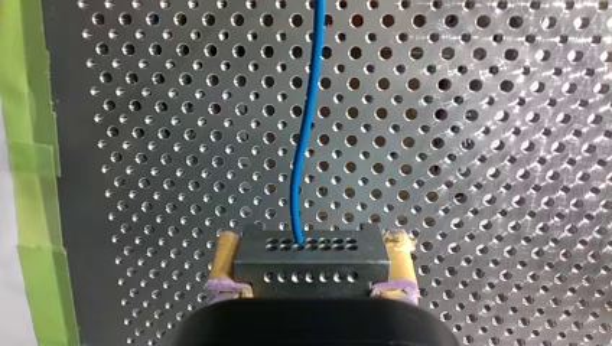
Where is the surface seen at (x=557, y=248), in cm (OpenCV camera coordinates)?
(18.5, 4.7, 32.2)

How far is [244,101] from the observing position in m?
0.314

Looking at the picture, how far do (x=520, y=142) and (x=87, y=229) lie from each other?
341 millimetres

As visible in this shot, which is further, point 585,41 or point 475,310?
point 475,310

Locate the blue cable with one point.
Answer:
(308,130)

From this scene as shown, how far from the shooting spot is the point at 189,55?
30.7 centimetres

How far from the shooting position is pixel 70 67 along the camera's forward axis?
1.046 feet

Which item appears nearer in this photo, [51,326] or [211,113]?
[211,113]

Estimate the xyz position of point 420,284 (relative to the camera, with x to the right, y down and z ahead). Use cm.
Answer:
(9.0, 7.9, 34.5)

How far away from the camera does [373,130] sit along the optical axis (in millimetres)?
311

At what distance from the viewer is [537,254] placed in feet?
1.069

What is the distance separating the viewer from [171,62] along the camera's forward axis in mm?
313

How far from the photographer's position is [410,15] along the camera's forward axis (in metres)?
0.281

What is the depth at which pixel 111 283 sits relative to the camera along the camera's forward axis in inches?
14.76

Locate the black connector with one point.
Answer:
(311, 260)

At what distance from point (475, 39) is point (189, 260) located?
10.62 inches

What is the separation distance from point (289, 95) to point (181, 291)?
191mm

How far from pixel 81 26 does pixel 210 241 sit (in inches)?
7.19
